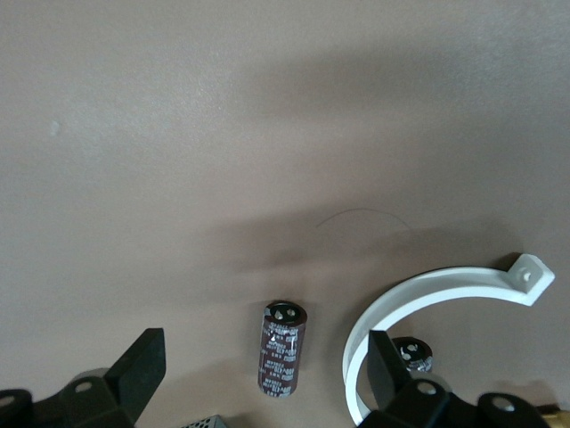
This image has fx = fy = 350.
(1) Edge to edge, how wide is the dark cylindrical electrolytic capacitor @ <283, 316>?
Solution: I'd estimate 2.6 centimeters.
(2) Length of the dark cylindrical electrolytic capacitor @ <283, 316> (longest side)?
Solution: I make the dark cylindrical electrolytic capacitor @ <283, 316> about 6.6 centimeters.
